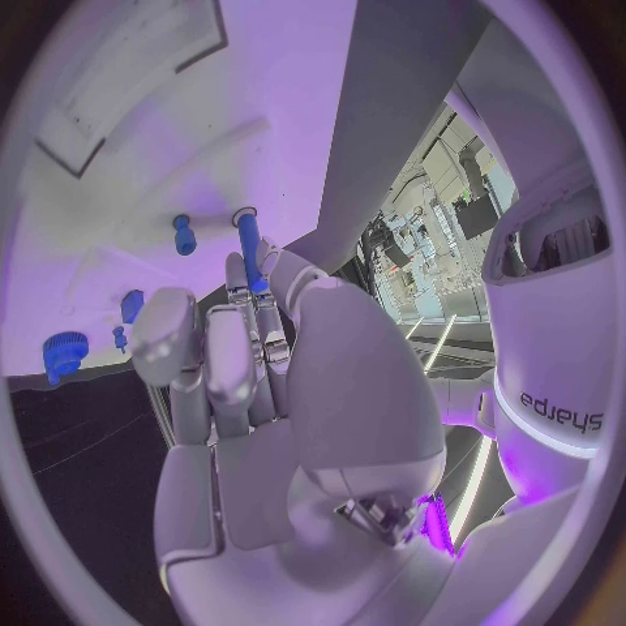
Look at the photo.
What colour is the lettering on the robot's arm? The lettering on the arm is dark, close to black.
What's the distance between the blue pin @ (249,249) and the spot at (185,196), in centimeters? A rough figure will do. Around 6 cm
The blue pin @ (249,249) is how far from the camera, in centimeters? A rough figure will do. Around 13 cm
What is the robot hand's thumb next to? The thumb is next to a long blue peg.
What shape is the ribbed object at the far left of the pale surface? It is round with a ridged edge, like a knob or a cap.
